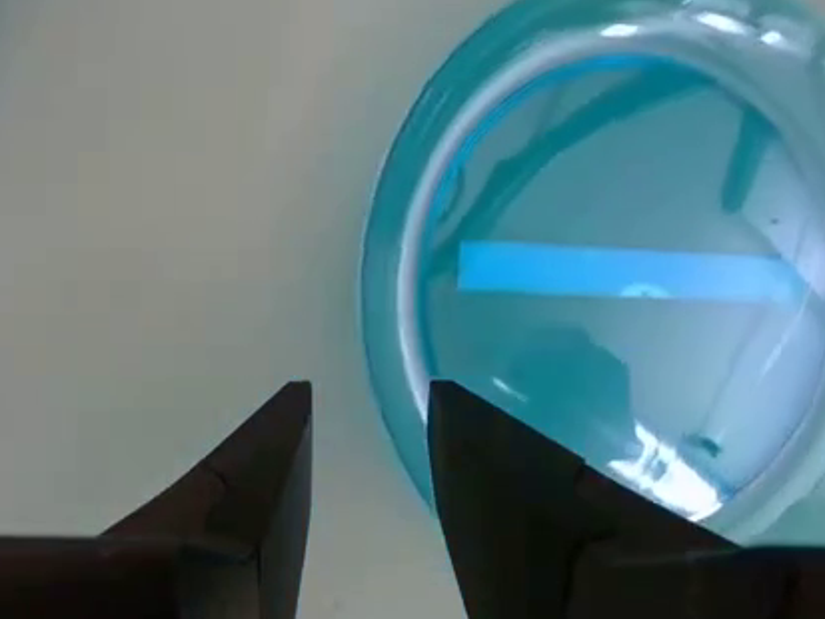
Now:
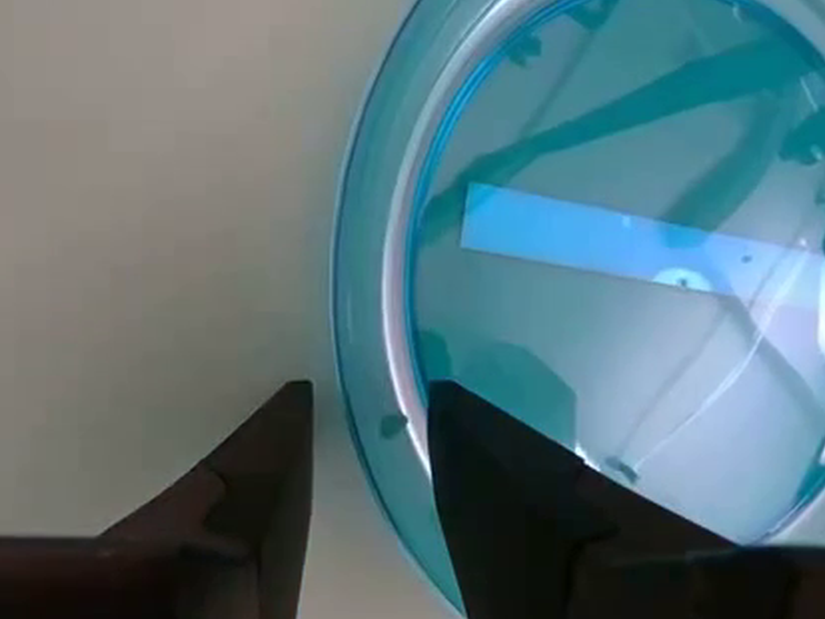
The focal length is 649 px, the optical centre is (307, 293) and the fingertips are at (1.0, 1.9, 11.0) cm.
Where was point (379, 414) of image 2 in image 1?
[402, 408]
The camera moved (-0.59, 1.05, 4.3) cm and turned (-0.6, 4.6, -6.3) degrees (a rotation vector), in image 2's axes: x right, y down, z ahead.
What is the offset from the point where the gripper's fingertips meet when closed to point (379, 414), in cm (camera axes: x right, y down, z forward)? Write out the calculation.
Match in image 1: (402, 408)
Lens distortion: small
Corrected for the turn = (402, 408) rotated by (0.6, -4.6, 6.3) degrees = (337, 407)
Disparity in x = 337 - 379 = -42 px
Pixels from centre = 337 - 307 = 30 px
Depth = (focal length * move right - pixels from centre * move ahead) / disparity = (649 * (-0.59) - 30 * 4.3) / (-42) = (-382.91 - 129) / (-42) = -511.91 / (-42) = 12.2 cm
Right of the camera = (x - centre x) * depth / focal length = (379 - 307) * 12.2 / 649 = 1.4 cm
Down from the camera = (y - centre y) * depth / focal length = (414 - 293) * 12.2 / 649 = 2.3 cm
Offset = (right, down, depth) - fingertips = (1.4, 2.3, 12.2) - (1.0, 1.9, 11.0) = (0.4, 0.4, 1.2) cm
Is that point where the fingertips would close? maybe
